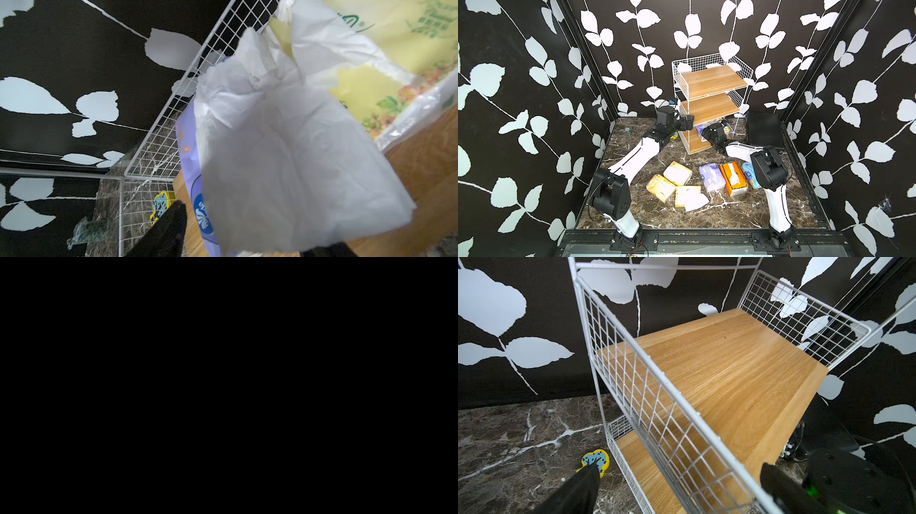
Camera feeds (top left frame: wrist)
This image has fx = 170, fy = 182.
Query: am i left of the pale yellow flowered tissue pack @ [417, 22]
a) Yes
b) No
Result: a)
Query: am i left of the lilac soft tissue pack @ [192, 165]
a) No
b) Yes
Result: a)
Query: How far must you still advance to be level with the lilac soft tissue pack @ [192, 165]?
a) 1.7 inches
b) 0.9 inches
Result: a)
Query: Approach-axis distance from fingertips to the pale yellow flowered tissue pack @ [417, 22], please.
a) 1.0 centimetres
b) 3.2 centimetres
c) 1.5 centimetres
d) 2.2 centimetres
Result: b)
